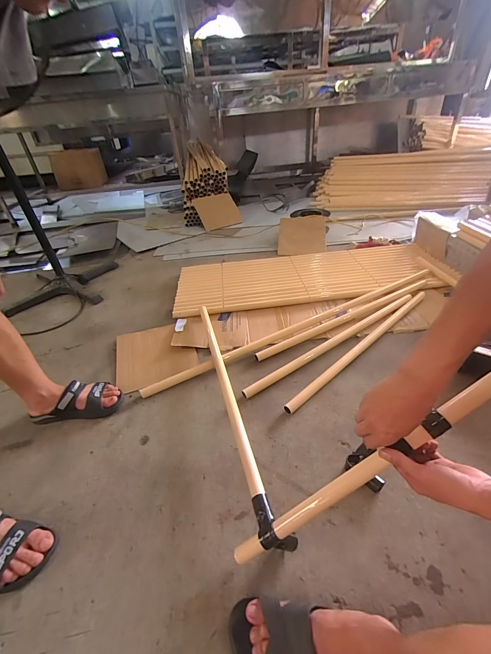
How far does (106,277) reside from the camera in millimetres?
1495

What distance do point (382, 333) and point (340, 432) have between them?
1.417ft

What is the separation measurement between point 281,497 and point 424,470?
311 millimetres

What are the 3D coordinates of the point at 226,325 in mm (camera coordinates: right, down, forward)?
(-73, -8, 1110)

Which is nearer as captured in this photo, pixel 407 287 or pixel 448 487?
pixel 448 487

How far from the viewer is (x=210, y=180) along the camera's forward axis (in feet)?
6.636

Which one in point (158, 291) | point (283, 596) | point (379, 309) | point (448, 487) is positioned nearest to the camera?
point (448, 487)

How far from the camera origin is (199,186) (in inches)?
79.44

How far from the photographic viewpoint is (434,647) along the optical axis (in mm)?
239

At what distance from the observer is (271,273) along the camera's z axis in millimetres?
1379

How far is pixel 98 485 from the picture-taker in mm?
664

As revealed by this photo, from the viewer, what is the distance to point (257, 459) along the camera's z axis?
684mm

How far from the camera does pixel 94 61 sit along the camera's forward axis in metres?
1.641

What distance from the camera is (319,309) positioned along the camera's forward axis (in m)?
1.158

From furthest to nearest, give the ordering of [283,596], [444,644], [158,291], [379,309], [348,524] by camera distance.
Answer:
[158,291]
[379,309]
[348,524]
[283,596]
[444,644]

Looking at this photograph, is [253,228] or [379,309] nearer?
[379,309]

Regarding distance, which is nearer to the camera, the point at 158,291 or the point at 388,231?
the point at 158,291

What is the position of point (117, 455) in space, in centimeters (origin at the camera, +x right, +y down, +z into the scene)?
(-31.3, 31.3, 72.0)

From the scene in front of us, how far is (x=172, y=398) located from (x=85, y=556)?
38.0 centimetres

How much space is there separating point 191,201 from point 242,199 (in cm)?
53.2

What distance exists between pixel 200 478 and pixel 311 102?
2710 millimetres

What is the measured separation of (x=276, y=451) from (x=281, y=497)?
0.105 metres

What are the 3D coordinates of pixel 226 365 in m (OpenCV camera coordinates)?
(-0.062, 0.124, 0.939)
